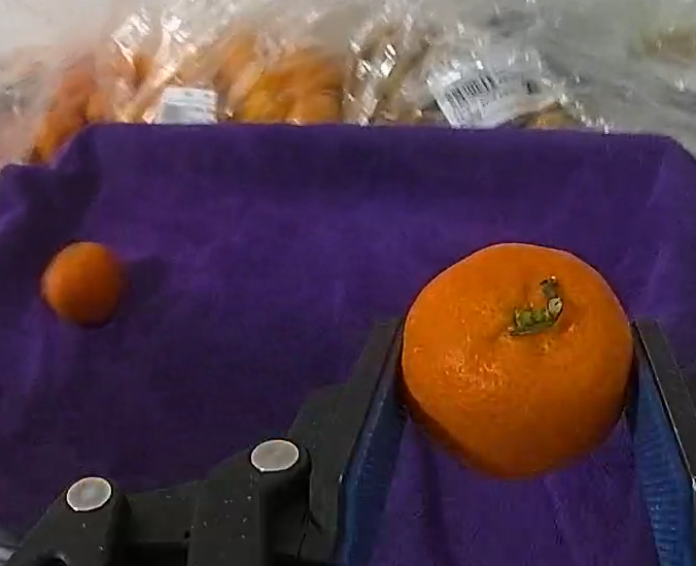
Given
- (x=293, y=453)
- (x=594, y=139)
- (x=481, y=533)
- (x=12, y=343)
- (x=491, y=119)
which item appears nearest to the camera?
(x=293, y=453)

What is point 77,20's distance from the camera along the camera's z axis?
0.46 metres

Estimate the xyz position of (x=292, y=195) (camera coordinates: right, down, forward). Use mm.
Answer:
(-27, -41, 303)

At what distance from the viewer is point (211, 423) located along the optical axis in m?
0.24

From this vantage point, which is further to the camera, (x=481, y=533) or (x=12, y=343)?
(x=12, y=343)

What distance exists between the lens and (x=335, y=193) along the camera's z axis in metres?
0.29

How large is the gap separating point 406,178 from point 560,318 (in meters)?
0.18

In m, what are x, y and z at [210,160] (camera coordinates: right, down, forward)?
(-0.072, -0.060, 0.319)

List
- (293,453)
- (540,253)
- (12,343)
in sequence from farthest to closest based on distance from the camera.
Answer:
1. (12,343)
2. (540,253)
3. (293,453)

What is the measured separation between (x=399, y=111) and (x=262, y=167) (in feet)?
0.24

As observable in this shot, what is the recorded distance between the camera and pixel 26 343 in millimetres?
294

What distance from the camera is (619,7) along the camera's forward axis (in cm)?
26.7

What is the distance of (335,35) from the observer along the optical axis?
1.120ft

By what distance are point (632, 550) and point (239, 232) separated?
0.22 meters

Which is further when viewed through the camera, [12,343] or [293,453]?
[12,343]

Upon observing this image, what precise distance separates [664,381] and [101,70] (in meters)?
0.41

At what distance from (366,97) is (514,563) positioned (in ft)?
0.73

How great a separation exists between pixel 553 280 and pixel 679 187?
5.47 inches

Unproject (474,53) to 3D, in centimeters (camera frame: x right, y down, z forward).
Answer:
(5.6, -10.6, 27.6)

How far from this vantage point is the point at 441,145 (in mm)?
260

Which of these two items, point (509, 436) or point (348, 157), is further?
point (348, 157)

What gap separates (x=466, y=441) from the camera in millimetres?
99

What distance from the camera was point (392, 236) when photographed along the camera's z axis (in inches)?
10.72
